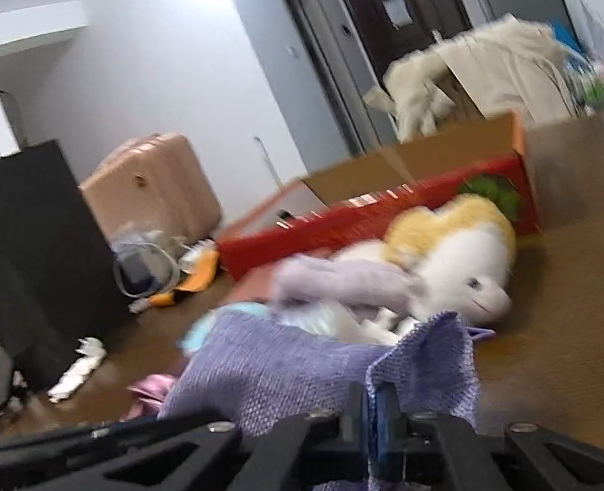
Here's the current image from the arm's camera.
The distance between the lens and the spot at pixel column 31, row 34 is 282.8 cm.
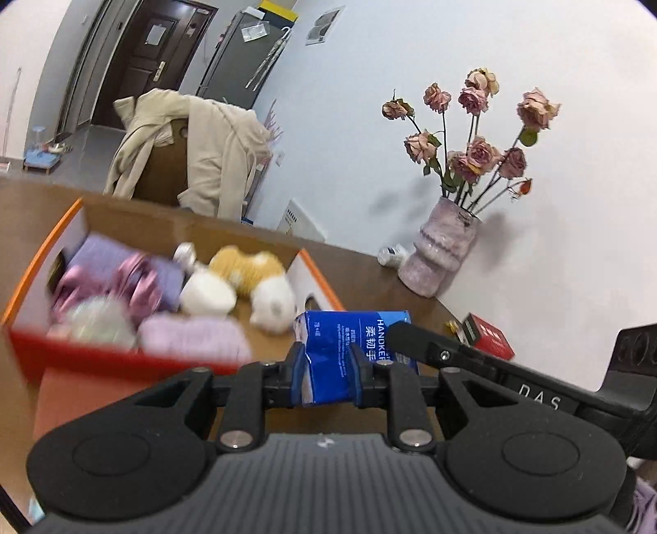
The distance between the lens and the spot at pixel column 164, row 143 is 84.9 cm.
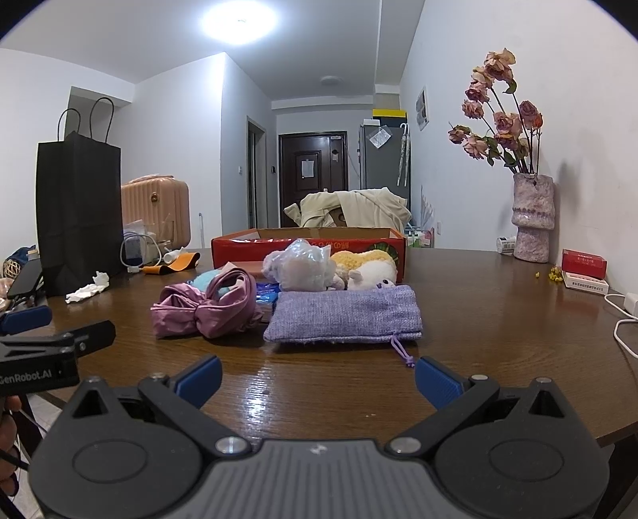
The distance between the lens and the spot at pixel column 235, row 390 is 19.8 cm.
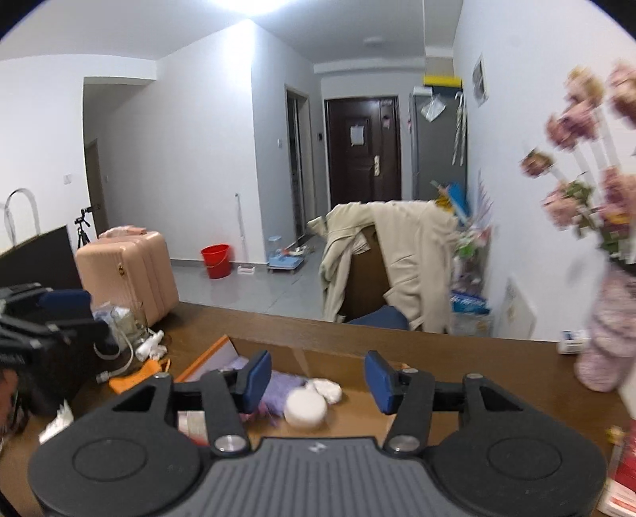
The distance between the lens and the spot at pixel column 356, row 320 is 106.7 cm.
